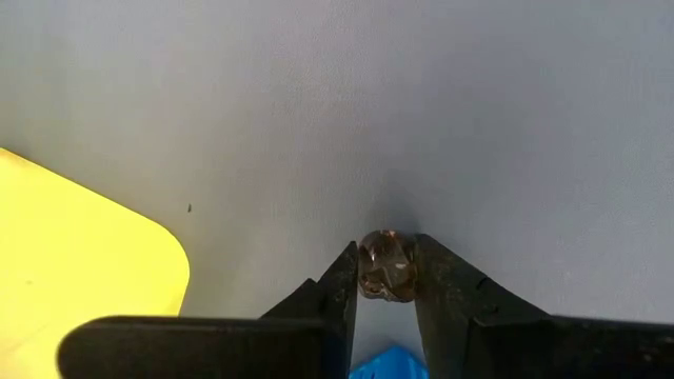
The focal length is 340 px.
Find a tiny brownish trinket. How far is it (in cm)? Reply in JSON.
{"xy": [384, 266], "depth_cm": 9.8}
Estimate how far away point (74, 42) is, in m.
0.103
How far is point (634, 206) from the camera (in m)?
0.097
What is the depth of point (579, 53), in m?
0.084
